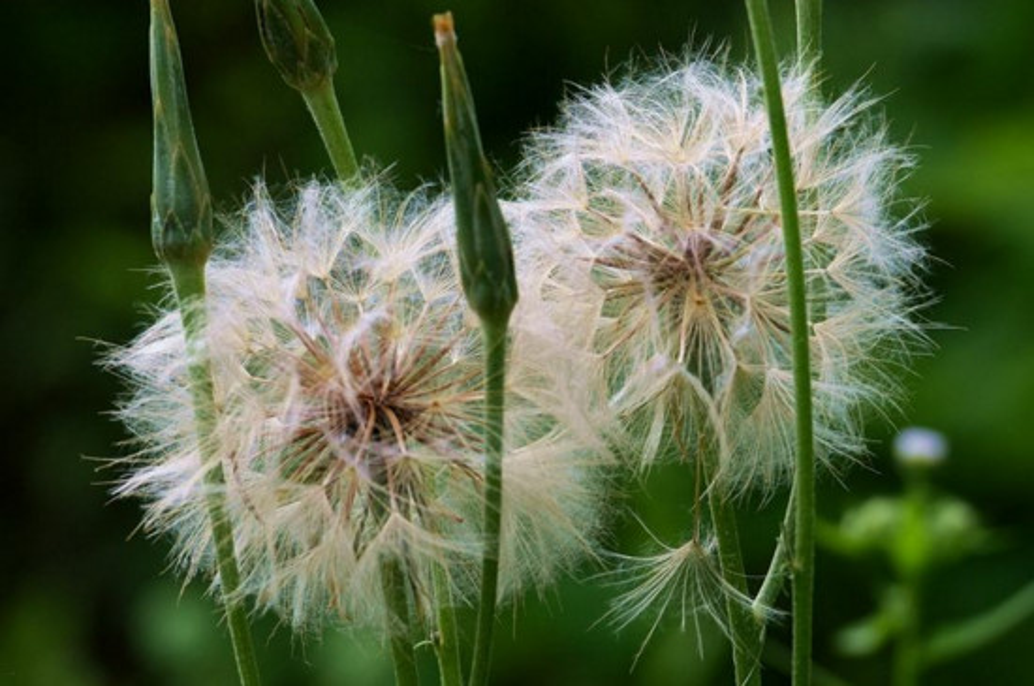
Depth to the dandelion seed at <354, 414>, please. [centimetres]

53.3 centimetres.

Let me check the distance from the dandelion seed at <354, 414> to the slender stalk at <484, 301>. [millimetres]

52 millimetres.

